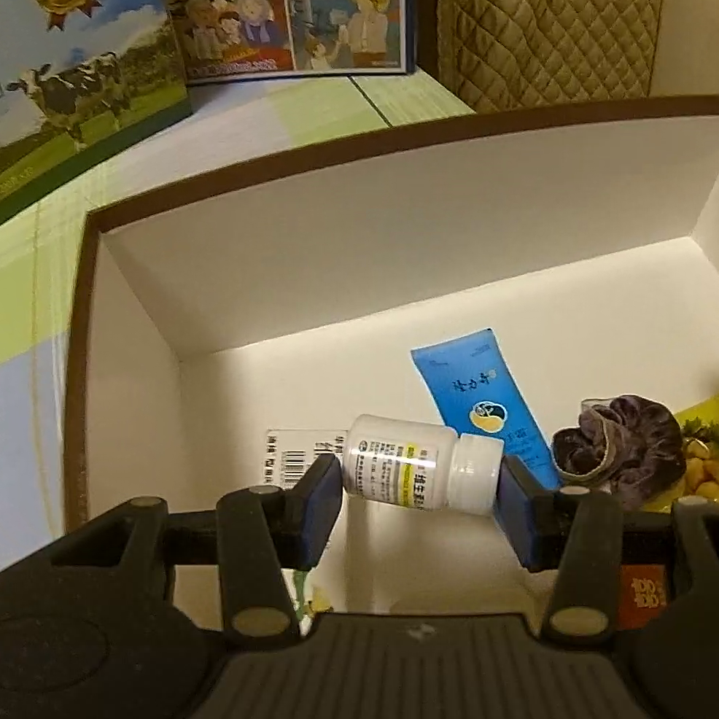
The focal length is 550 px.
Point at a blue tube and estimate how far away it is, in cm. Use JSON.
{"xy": [473, 396], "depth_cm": 26.6}
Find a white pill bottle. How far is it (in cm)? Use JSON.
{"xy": [422, 472], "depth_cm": 14.9}
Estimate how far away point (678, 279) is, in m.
0.316
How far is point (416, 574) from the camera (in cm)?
21.9
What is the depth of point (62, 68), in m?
0.305
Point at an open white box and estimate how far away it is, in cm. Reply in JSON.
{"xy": [437, 250], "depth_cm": 27.3}
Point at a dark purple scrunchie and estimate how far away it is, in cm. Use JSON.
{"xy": [619, 443], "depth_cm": 22.2}
